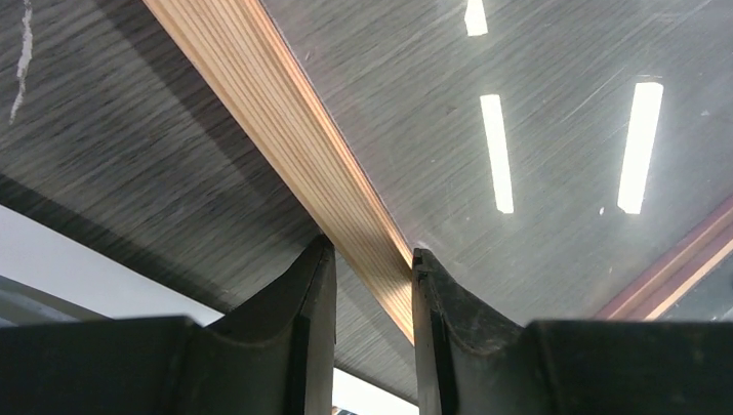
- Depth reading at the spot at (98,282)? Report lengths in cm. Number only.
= 12.1
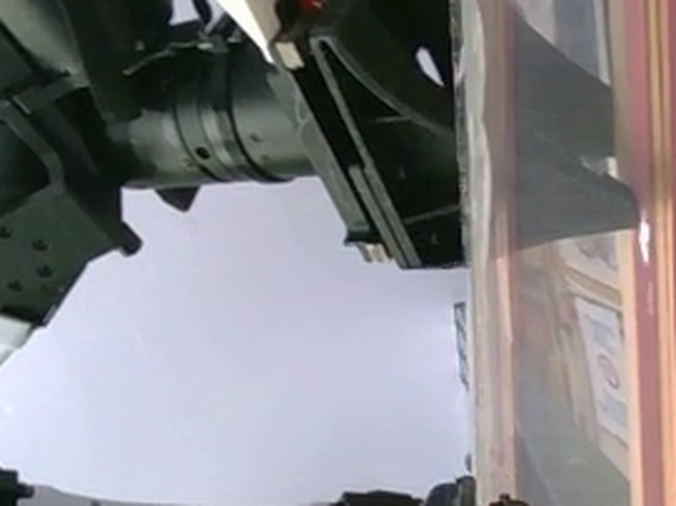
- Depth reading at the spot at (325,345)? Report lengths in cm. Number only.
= 99.0
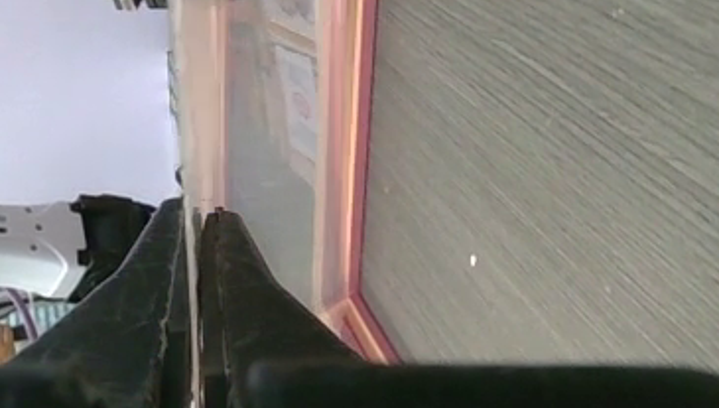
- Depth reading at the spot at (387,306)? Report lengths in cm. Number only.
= 43.8
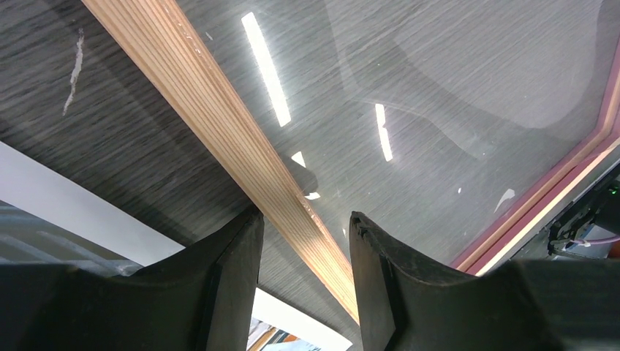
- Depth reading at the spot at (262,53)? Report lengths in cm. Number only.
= 12.0
